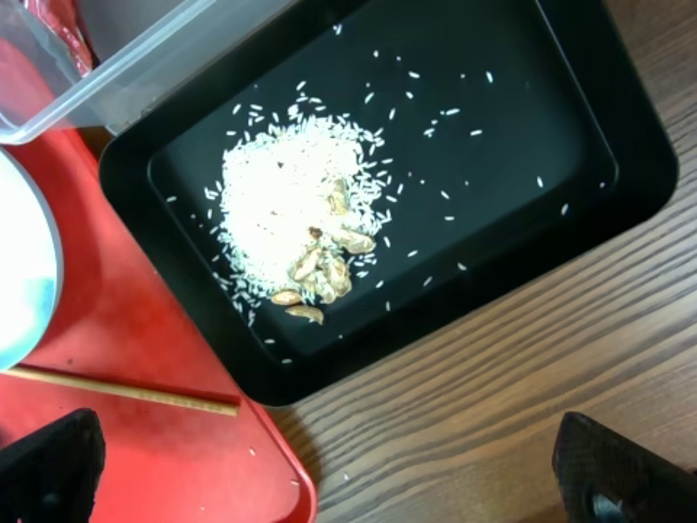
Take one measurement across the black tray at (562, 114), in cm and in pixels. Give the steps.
Real size ≈ 27.3 cm
Edges: (162, 273), (617, 35)
Size in pixels = sqrt((617 - 162)^2 + (273 - 35)^2) = 513 px
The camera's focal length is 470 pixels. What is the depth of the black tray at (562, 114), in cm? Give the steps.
Depth = focal length * real size / size in pixels = 470 * 27.3 / 513 = 25.0 cm
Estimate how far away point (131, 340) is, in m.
0.333
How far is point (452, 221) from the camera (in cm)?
28.8
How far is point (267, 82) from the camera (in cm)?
27.8
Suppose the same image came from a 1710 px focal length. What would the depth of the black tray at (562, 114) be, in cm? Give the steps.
Depth = focal length * real size / size in pixels = 1710 * 27.3 / 513 = 91.0 cm
